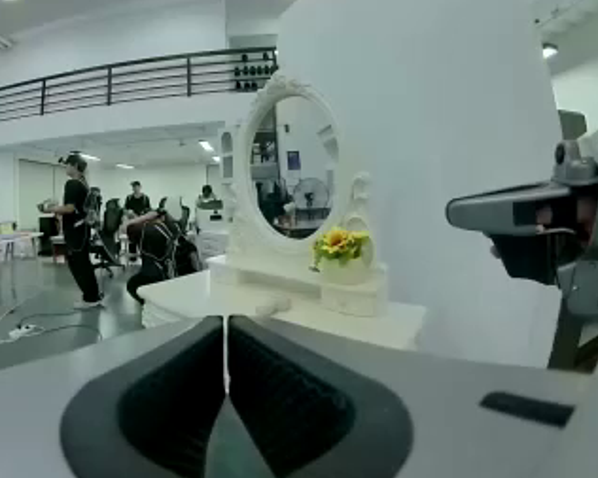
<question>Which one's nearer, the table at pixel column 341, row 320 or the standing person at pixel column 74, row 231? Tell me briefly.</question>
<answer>The table, by the look of it.</answer>
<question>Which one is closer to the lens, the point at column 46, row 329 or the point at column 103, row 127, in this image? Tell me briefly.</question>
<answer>Looks like the point at column 46, row 329.</answer>
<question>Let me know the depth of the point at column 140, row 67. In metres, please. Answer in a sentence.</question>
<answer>The point at column 140, row 67 sits about 3.77 metres away.</answer>
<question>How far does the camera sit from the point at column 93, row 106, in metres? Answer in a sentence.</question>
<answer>It's 3.66 metres away.</answer>
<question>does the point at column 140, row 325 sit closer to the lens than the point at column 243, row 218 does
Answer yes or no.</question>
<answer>No</answer>
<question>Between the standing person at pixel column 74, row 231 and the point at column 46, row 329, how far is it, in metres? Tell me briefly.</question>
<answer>Around 1.04 metres.</answer>
